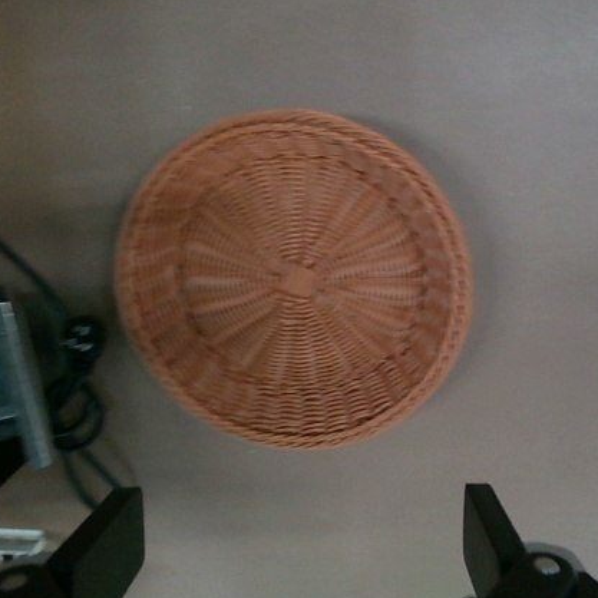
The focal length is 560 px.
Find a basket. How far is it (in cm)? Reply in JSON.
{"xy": [296, 277], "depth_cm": 50.3}
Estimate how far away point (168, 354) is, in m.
0.486
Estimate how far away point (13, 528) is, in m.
0.597
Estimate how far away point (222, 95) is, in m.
0.470
